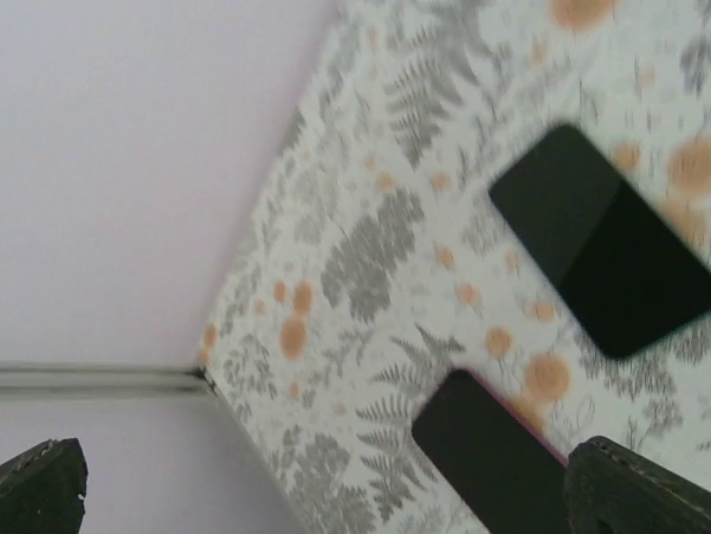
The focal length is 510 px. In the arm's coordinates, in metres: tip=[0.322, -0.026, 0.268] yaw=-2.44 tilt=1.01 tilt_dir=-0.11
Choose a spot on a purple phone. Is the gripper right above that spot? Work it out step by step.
Purple phone: pixel (495, 458)
Spot straight below the gripper: (698, 422)
Offset right in the picture ≈ -0.113 m
Offset up in the picture ≈ -0.025 m
Picture right, in the arm's axes = (cos(yaw), sin(yaw)) = (cos(-2.44), sin(-2.44)) = (-0.764, -0.645)
Picture up, in the arm's axes = (-sin(yaw), cos(yaw)) = (0.645, -0.764)
Move = offset right · picture right + offset up · picture up = -0.113 · (-0.764, -0.645) + (-0.025) · (0.645, -0.764) = (0.070, 0.092) m
Target = tip + move = (0.322, -0.026) + (0.070, 0.092) = (0.392, 0.066) m
Distance to move = √(0.070² + 0.092²) = 0.116 m
Lined up (within 0.02 m)? 0.116 ≥ 0.02, so no
